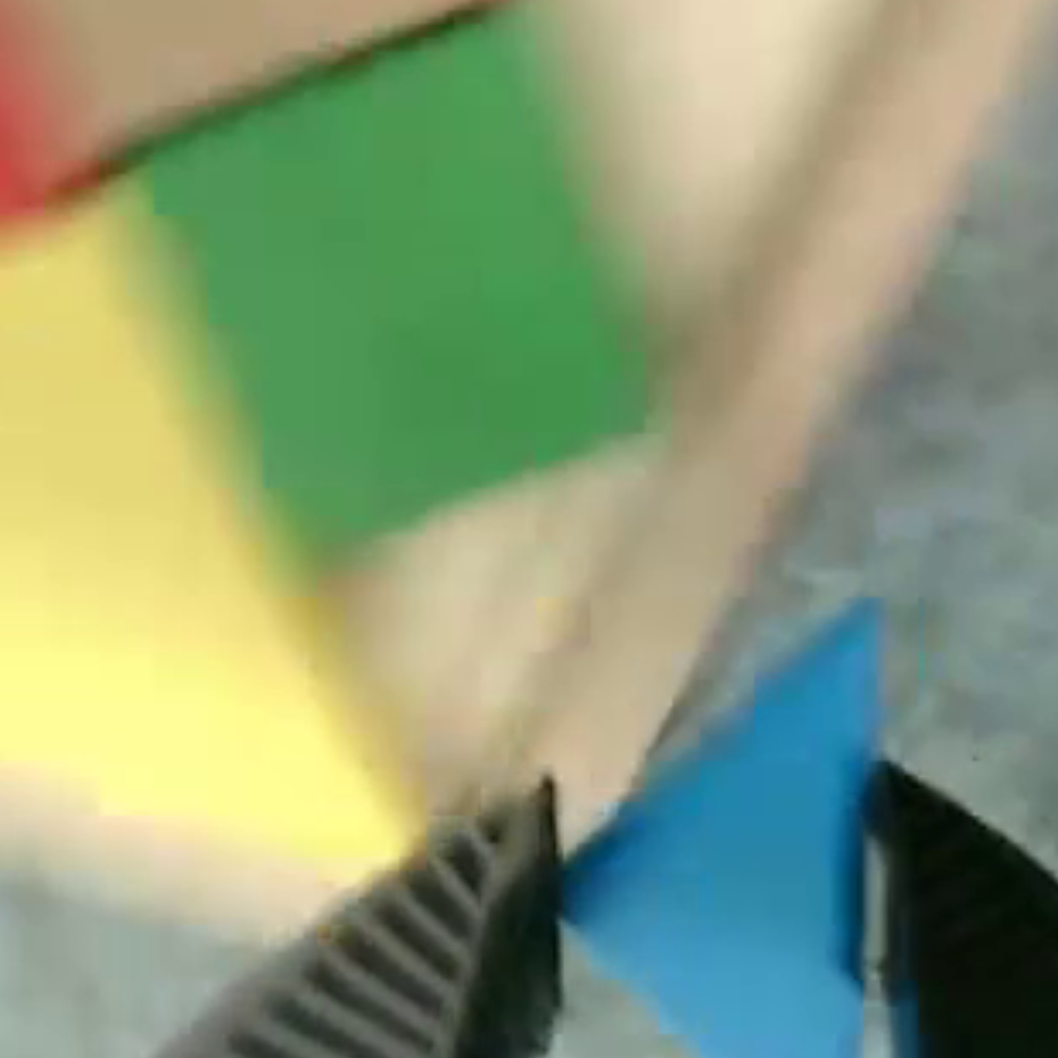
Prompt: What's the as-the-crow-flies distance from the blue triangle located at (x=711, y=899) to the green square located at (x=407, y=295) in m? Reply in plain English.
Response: The blue triangle located at (x=711, y=899) and the green square located at (x=407, y=295) sit about 0.050 metres from each other.

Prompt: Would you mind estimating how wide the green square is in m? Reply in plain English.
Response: Side to side, the width of the green square is about 0.029 metres.

